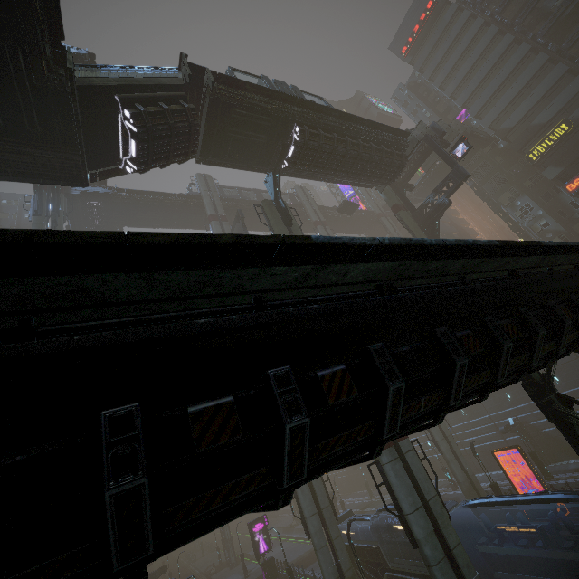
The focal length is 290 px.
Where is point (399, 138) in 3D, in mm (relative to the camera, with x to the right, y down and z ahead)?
(9617, -13179, 25328)

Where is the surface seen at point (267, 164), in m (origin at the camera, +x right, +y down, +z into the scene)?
(-1.70, -9.58, 22.14)

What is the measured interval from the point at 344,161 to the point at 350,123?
2.76 m

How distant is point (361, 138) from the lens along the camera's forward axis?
2331cm

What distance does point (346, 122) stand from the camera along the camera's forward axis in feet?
72.8

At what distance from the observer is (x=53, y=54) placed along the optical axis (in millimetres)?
11781

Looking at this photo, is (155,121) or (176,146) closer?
(155,121)

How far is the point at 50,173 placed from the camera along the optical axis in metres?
13.9

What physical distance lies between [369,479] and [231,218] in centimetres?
5386

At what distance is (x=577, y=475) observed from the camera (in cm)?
2595

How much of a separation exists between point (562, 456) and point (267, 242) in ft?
144

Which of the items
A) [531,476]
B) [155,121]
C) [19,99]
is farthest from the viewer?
[531,476]

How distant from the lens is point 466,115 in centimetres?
4728

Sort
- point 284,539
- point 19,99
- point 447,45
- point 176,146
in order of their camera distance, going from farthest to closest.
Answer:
1. point 284,539
2. point 447,45
3. point 176,146
4. point 19,99

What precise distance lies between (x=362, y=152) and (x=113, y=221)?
97.8 ft

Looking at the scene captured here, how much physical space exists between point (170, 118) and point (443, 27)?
55.0 meters

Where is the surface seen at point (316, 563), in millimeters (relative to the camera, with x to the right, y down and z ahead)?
(3238, 33204, 35125)

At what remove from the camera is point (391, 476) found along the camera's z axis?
1337 cm

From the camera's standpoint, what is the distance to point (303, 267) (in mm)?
3178

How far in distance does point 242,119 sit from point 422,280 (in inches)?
720

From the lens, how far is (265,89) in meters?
18.4

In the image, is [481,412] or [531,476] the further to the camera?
[481,412]

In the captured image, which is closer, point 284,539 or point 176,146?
point 176,146
